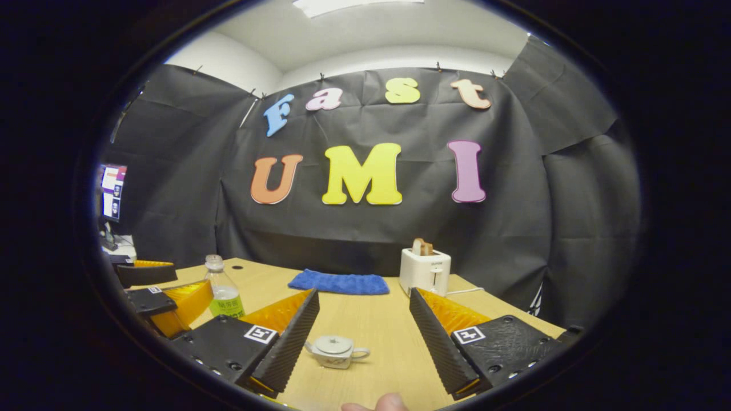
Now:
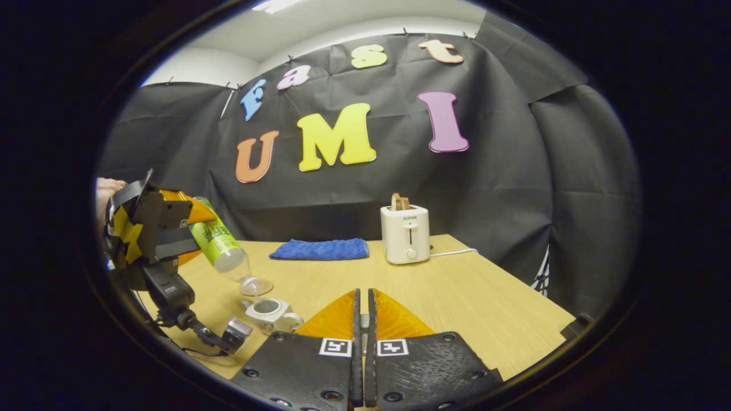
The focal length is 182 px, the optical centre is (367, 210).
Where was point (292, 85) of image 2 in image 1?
[322, 109]
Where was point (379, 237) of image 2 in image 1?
[396, 275]
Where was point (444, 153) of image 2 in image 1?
[463, 203]
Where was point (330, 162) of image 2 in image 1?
[355, 199]
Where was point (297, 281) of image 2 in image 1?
[328, 316]
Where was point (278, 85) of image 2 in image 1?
[307, 105]
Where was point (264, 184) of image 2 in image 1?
[281, 208]
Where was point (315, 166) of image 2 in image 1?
[339, 201]
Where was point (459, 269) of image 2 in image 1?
[472, 306]
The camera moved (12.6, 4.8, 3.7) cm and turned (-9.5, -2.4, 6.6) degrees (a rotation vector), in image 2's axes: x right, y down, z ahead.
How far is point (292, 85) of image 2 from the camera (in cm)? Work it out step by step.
Same point in image 1: (322, 109)
Lens distortion: too large to triangulate
Depth by eye ≈ 77.6 cm
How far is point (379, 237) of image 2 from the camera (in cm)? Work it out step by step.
Same point in image 1: (396, 275)
Lens distortion: too large to triangulate
Depth by eye ≈ 73.4 cm
